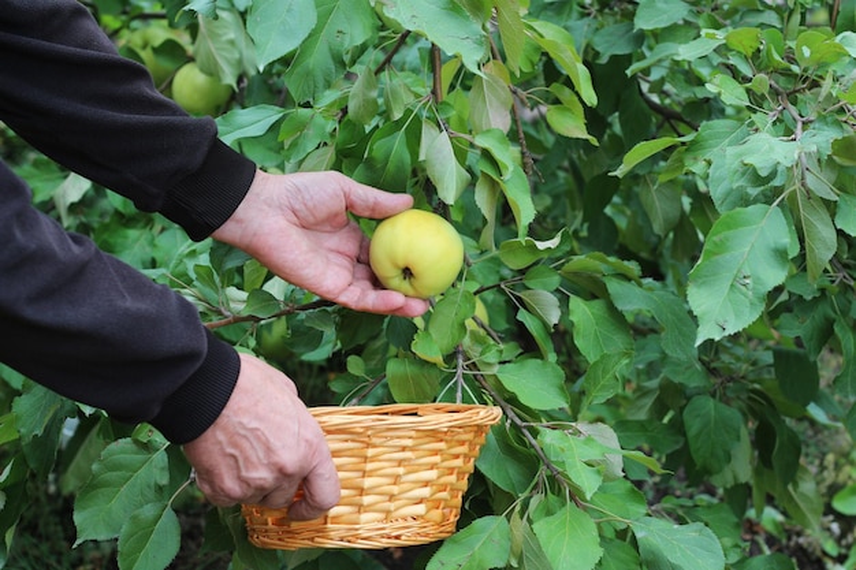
Q1. How far would I have to move to get from the black knit cuff located at column 200, row 395 to the green apple located at column 416, row 253 in a straight line?
A1. Approximately 0.27 m

Q2. Say the depth of the green apple located at column 416, row 253.
A2. Approximately 1.46 m

Q3. How far is the black knit cuff located at column 200, row 395 from me, looking through this camera?
A3. Approximately 1.27 m

Q4. What depth would a depth sensor at the camera report for point column 141, row 161?
A4. Approximately 1.44 m

Q5. What's the depth to point column 349, row 21?
A5. Approximately 1.40 m

Q6. Distance of point column 305, row 145 from the lens?
A6. Approximately 1.58 m

Q7. How far is point column 62, row 30 from point column 349, row 21?
A7. Approximately 0.26 m

Q8. What is the distance between the camera and point column 62, row 30?
A8. Approximately 1.48 m

